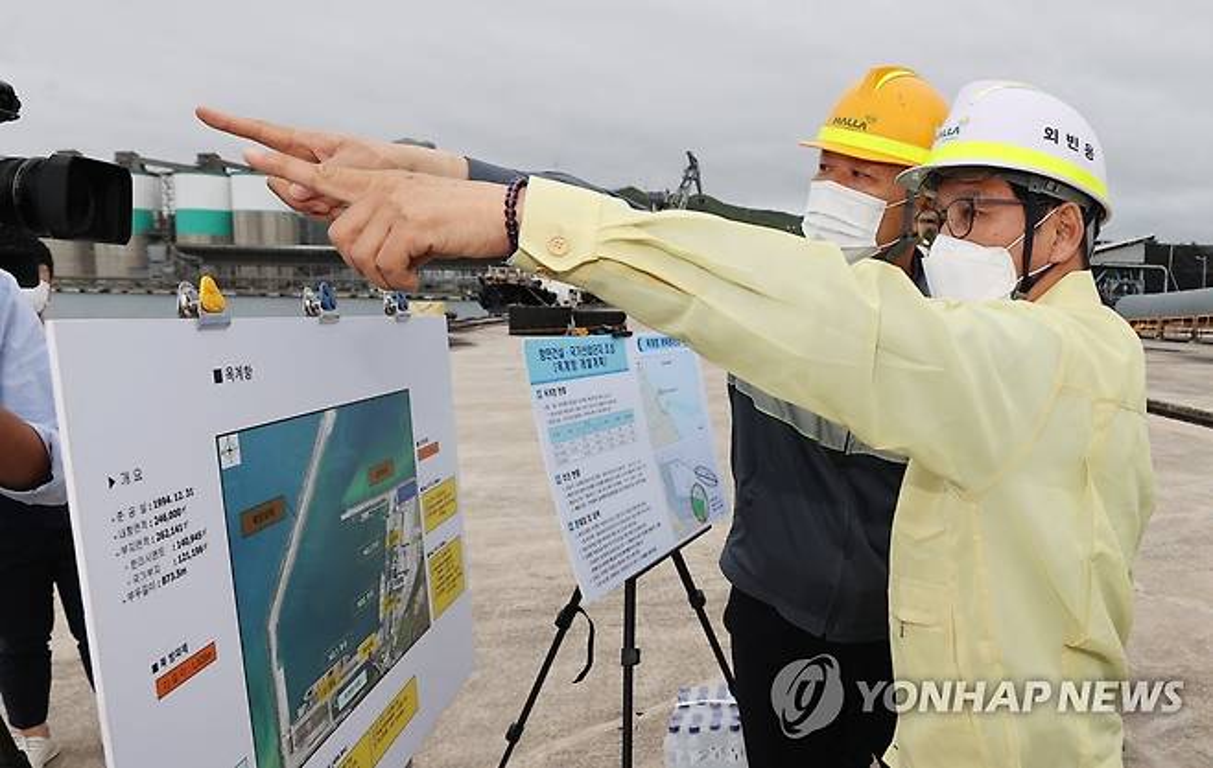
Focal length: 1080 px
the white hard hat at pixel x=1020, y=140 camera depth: 1.43 metres
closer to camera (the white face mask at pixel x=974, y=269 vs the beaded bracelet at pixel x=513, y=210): The beaded bracelet
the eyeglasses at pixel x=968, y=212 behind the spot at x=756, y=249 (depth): 0.39 metres
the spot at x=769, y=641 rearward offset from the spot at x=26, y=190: 0.60 metres
